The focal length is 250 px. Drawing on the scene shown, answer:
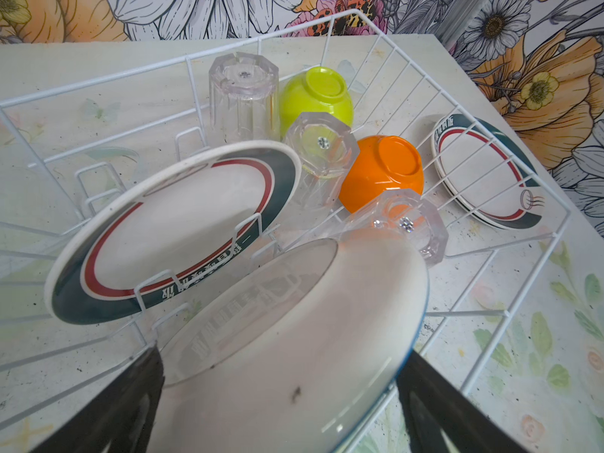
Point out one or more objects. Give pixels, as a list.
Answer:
- white wire dish rack [93,84]

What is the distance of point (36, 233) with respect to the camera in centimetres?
22.7

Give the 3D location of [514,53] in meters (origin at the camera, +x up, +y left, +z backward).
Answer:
(0.343, -0.447, -0.570)

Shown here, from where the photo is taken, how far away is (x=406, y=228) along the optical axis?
0.700 ft

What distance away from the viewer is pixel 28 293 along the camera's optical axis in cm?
20.9

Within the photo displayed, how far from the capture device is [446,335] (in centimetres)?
31.9

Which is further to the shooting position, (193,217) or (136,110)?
(136,110)

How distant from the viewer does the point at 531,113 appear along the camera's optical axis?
1.891 ft

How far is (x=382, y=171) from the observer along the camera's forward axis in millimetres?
286

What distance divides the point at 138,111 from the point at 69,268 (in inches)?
11.03

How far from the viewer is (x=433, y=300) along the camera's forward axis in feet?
1.095

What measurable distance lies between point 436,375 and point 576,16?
2.356 feet

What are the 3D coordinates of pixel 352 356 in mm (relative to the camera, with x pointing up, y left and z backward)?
(-35, -14, -77)

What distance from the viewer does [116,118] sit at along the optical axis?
0.299 meters

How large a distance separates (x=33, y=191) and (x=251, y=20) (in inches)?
15.92

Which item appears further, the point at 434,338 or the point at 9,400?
the point at 434,338

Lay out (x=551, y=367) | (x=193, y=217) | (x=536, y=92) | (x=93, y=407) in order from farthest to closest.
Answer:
1. (x=536, y=92)
2. (x=551, y=367)
3. (x=193, y=217)
4. (x=93, y=407)

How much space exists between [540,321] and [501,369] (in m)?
0.100
